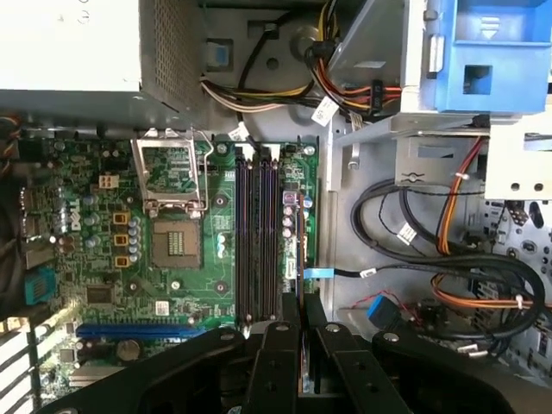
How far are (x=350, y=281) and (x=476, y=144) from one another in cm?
15.4

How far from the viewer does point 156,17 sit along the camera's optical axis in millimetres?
154

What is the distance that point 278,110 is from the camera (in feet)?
0.94

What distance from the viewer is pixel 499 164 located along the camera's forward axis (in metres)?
0.14

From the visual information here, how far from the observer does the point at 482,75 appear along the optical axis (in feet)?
0.43

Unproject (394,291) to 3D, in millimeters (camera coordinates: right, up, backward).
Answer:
(109, -74, -314)

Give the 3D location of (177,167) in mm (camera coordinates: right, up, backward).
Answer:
(-82, 36, -282)

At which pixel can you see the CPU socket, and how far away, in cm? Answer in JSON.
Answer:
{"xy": [172, 237], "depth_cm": 28.8}

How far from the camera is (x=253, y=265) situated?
0.29 meters

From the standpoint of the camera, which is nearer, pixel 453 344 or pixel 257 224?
pixel 453 344

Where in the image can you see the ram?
(299, 250)

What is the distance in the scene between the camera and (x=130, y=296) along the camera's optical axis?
0.967 feet

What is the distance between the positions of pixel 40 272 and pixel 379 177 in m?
0.30

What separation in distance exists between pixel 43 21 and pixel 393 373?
0.18 m

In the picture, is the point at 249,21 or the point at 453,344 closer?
the point at 453,344

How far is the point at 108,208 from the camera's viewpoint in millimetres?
284

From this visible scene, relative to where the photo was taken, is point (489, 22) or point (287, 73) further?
point (287, 73)

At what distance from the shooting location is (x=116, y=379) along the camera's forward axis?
8.5 cm

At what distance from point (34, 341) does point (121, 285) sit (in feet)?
0.30
